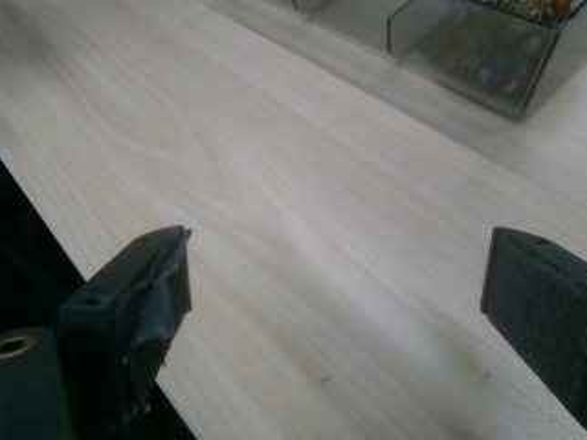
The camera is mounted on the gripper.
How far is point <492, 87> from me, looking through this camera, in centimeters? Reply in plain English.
Roughly 14.6 centimetres from the viewpoint.
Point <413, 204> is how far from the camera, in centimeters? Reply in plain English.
Estimated at 14.5 centimetres.
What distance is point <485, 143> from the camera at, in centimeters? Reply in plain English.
The depth is 15.2 centimetres.
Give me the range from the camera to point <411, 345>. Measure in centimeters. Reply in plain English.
Point <411, 345> sits about 12.2 centimetres away.
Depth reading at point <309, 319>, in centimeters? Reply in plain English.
The depth is 13.2 centimetres.
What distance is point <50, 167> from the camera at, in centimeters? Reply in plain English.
Roughly 19.0 centimetres.
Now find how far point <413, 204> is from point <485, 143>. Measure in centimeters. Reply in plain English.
Best guess: 3.9 centimetres.
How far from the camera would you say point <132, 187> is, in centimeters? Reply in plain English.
The depth is 17.4 centimetres.
